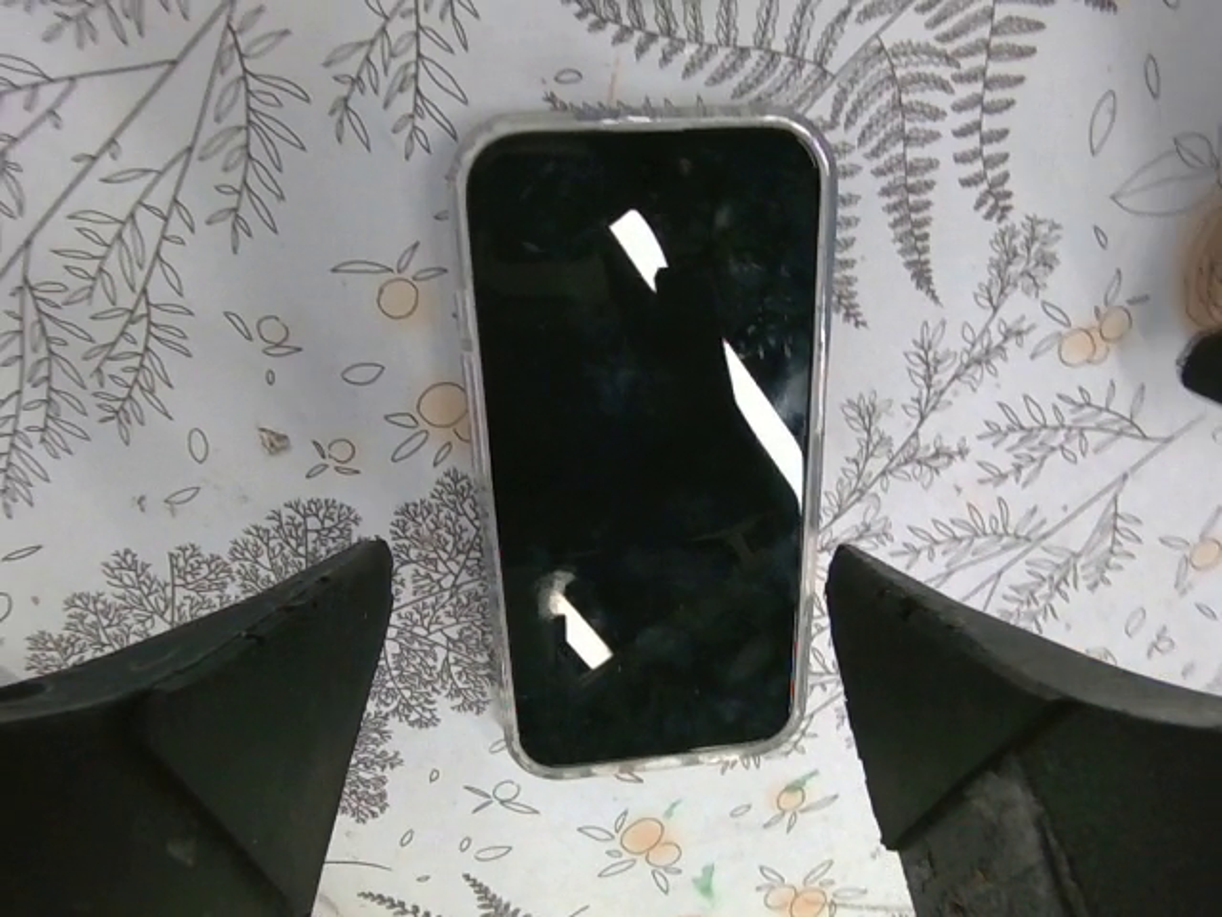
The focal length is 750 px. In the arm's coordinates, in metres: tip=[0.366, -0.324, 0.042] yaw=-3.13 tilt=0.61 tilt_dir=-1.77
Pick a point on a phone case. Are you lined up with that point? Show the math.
Phone case: pixel (736, 115)
Spot straight below the gripper: (594, 532)
Gap right in the picture ≈ 0.027 m
Gap up in the picture ≈ 0.086 m
Picture right, in the arm's axes = (cos(yaw), sin(yaw)) = (cos(-3.13), sin(-3.13)) = (-1.000, -0.012)
Picture up, in the arm's axes = (-sin(yaw), cos(yaw)) = (0.012, -1.000)
Move = gap right * picture right + gap up * picture up = 0.027 * (-1.000, -0.012) + 0.086 * (0.012, -1.000) = (-0.026, -0.086) m
Target = tip + move = (0.366, -0.324) + (-0.026, -0.086) = (0.340, -0.410) m
Distance to move = sqrt((-0.026)^2 + (-0.086)^2) = 0.090 m
Lined up (within 0.02 m)? 0.090 >= 0.02, so no
